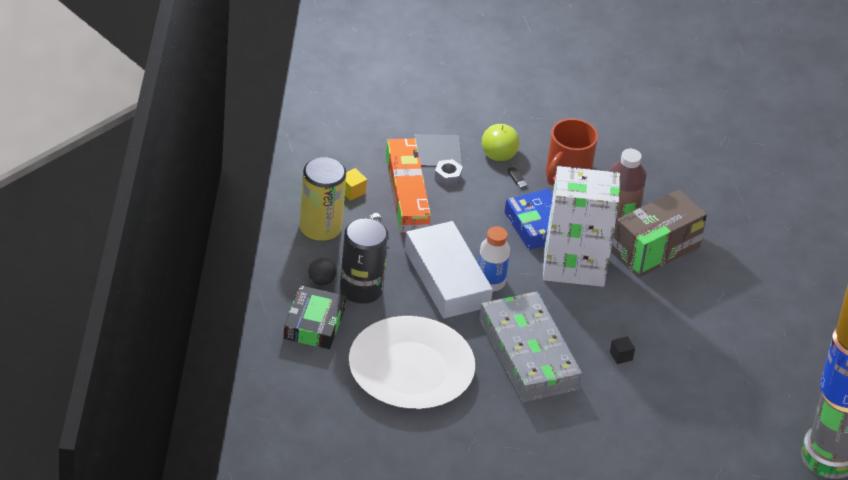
depth of the nut at column 446, row 169

about 469 cm

How far would I have to move to get from the surface at column 253, row 210 to the nut at column 446, row 169 in a straight line?

about 126 cm

How far are the box at column 407, row 184 and the block at column 622, row 350 from each other?

about 46 cm

Distance from the surface at column 312, row 36 to the surface at column 488, row 279?

about 64 cm

What is the depth value of the block at column 622, row 350?

about 441 cm

i need the depth for the box at column 407, row 184

about 462 cm

